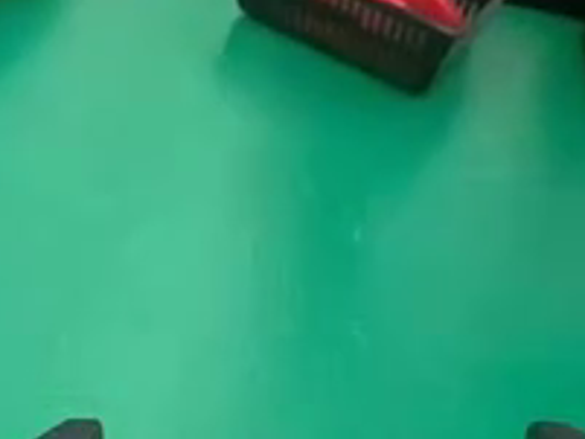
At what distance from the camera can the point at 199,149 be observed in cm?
49.1

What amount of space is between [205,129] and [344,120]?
8.1 centimetres

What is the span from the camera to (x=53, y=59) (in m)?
0.523

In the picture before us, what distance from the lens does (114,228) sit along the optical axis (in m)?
0.438

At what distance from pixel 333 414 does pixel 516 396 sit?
84 millimetres

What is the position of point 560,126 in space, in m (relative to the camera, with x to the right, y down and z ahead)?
(0.155, -0.053, 0.571)

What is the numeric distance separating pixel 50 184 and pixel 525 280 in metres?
0.235

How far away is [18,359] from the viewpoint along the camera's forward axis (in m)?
0.374

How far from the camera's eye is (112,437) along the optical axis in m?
0.355

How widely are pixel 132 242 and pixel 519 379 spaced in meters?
0.185

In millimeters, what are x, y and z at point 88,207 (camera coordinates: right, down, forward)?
(-97, -5, 444)

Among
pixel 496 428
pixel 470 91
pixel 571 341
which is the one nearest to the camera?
pixel 496 428

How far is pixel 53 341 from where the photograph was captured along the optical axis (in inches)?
15.11

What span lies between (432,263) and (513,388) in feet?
0.253

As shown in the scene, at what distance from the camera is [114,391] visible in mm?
371

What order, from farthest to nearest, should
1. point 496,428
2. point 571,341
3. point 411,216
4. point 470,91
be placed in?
point 470,91 > point 411,216 > point 571,341 > point 496,428

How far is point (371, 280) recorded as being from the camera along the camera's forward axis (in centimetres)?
44.6

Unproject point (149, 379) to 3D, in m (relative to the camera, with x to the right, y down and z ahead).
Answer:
(-0.059, 0.066, 0.380)

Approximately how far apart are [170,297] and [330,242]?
88 millimetres

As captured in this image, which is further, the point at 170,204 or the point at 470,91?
the point at 470,91

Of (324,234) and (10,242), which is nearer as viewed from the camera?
(10,242)

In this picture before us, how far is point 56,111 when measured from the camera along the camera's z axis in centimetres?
49.2
